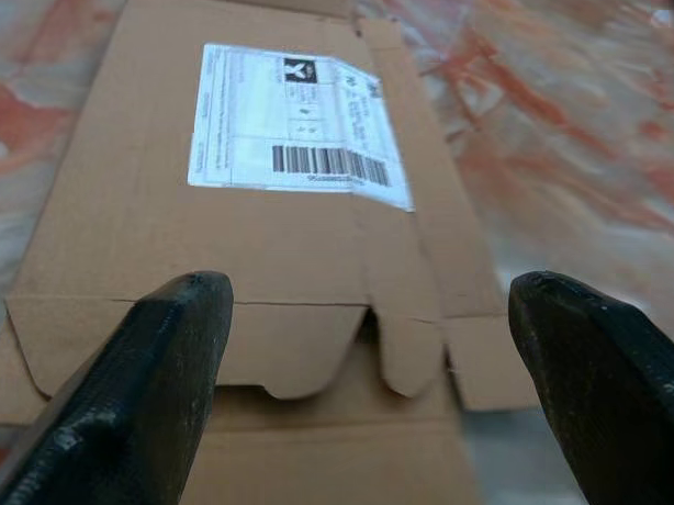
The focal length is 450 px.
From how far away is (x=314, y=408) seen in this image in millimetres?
124

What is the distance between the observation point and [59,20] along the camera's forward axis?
235 mm

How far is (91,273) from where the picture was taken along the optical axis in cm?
13.9

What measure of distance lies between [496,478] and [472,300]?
59mm

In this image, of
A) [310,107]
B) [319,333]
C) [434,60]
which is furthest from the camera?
[434,60]

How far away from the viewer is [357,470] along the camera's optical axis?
0.117 meters

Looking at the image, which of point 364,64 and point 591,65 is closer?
point 364,64

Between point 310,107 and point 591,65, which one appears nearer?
point 310,107

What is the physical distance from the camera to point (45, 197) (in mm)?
158

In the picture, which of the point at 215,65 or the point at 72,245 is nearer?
the point at 72,245

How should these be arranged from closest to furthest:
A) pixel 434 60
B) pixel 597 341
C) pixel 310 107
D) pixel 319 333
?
pixel 597 341 < pixel 319 333 < pixel 310 107 < pixel 434 60

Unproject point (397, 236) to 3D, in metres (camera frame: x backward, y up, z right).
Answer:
(-0.172, 0.006, 0.024)

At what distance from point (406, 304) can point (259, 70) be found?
5.62 inches

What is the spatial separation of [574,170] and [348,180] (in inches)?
5.12

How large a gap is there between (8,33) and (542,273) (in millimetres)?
269

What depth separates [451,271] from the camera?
16.6 cm

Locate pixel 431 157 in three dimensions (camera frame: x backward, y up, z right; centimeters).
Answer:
(-21.2, 4.6, 4.6)

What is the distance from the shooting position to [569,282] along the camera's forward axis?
0.275 ft

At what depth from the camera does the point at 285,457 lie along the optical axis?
0.116 meters

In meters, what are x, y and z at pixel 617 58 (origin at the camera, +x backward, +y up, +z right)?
(-0.338, 0.150, 0.217)

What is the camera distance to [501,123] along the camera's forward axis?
0.247 metres

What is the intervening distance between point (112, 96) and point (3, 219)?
0.073 meters

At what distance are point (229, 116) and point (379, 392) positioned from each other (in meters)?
0.132
